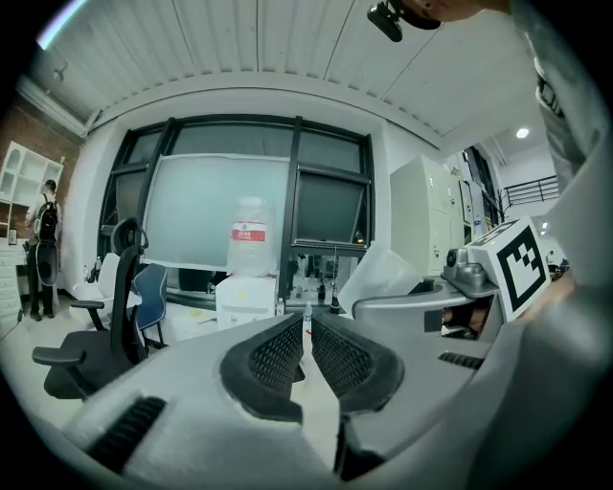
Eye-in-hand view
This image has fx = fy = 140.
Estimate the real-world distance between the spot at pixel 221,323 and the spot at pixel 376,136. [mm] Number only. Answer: 2334
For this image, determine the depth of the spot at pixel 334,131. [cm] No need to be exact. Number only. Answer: 156
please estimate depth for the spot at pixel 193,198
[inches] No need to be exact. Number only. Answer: 50
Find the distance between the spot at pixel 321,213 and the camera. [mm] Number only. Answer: 1583
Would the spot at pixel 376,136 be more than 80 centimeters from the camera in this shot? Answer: yes
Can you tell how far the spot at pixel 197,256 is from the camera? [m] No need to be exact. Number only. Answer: 1.27
